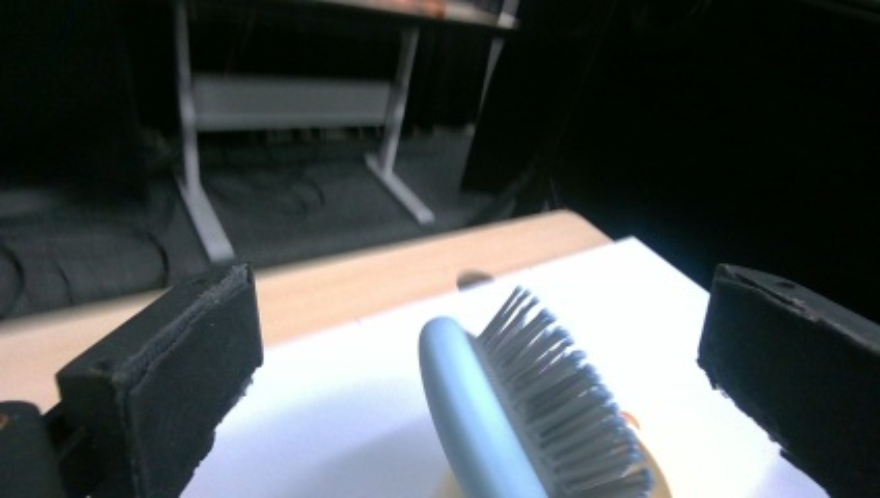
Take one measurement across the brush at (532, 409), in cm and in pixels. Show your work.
Physical size ≈ 3.6 cm
Opposite edges: (443, 442), (603, 384)
Size in pixels = √((603 - 443)² + (442 - 384)²) = 170 px
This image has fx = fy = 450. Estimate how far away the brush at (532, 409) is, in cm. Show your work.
Distance from the camera = focal length · physical size / size in pixels = 450 · 3.6 / 170 = 9.5 cm
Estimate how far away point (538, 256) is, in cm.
52.9
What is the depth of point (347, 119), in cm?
167.6
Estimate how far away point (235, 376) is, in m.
0.080
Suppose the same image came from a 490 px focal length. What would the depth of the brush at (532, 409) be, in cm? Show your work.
Distance from the camera = focal length · physical size / size in pixels = 490 · 3.6 / 170 = 10.4 cm
